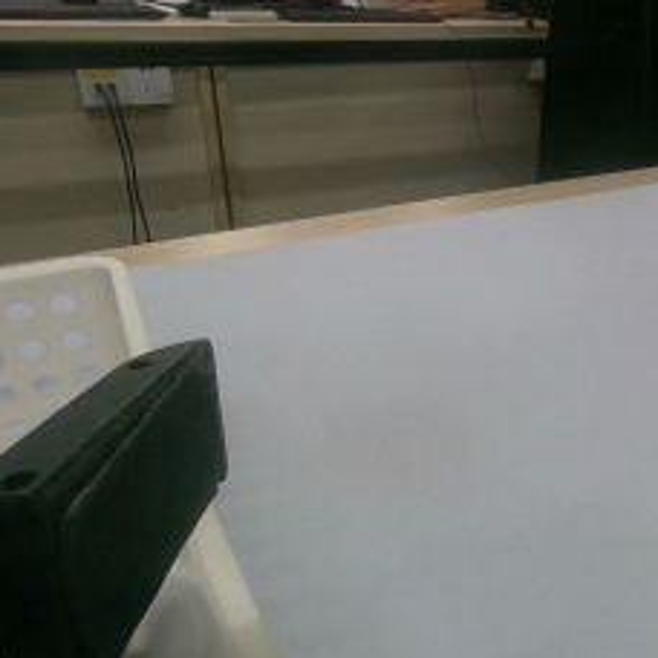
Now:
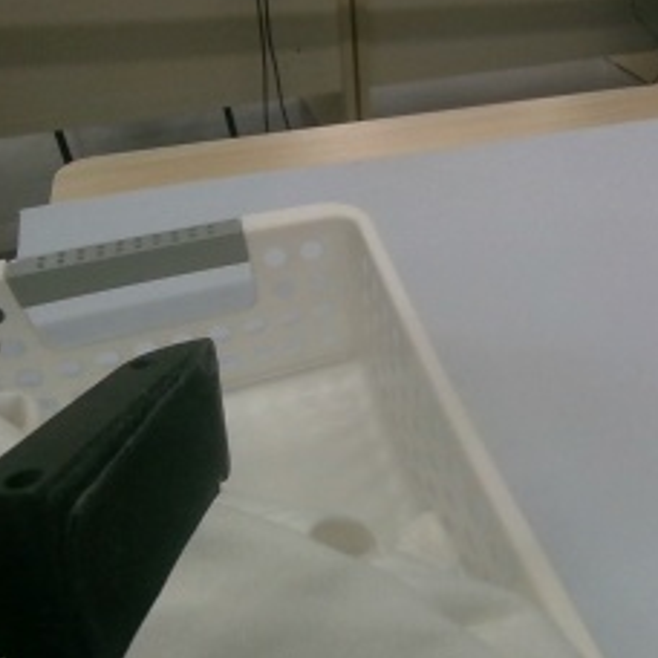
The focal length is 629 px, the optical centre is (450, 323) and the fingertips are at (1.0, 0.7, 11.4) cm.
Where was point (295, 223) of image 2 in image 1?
[40, 275]
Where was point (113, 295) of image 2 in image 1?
out of view
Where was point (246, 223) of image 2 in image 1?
out of view
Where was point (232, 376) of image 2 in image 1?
out of view
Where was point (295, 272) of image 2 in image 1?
[46, 329]
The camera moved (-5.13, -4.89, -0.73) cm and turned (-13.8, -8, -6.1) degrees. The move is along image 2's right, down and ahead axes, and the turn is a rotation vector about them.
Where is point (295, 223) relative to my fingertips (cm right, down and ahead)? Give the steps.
Same point in image 1: (40, 275)
Lens distortion: small
Corrected for the turn = (40, 275) rotated by (13.8, 8, 6.1) degrees = (152, 88)
Parallax in x = 152 - 295 = -143 px
Pixels from centre = 152 - 450 = -298 px
Depth = (focal length * move right - pixels from centre * move ahead) / parallax = (629 * (-5.13) - (-298) * (-0.73)) / (-143) = (-3226.77 - 217.54) / (-143) = -3444.31 / (-143) = 24.1 cm
Right of the camera = (x - centre x) * depth / focal length = (295 - 450) * 24.1 / 629 = -5.9 cm
Down from the camera = (y - centre y) * depth / focal length = (223 - 323) * 24.1 / 629 = -3.8 cm
From the fingertips = (right, down, depth) - fingertips = (-5.9, -3.8, 24.1) - (1.0, 0.7, 11.4) = (-6.9, -4.5, 12.7) cm
Is that point where the fingertips would close? no
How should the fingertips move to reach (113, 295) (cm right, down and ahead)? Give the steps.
Same point in image 1: out of view, so can't triangulate
Estimated depth: about 23.2 cm
Right of the camera = (x - centre x) * depth / focal length = (113 - 450) * 23.2 / 629 = -12.4 cm
Down from the camera = (y - centre y) * depth / focal length = (295 - 323) * 23.2 / 629 = -1.0 cm
From the fingertips = (right, down, depth) - fingertips = (-12.4, -1.0, 23.2) - (1.0, 0.7, 11.4) = (-13.4, -1.7, 11.8) cm
Is that point where the fingertips would close? no
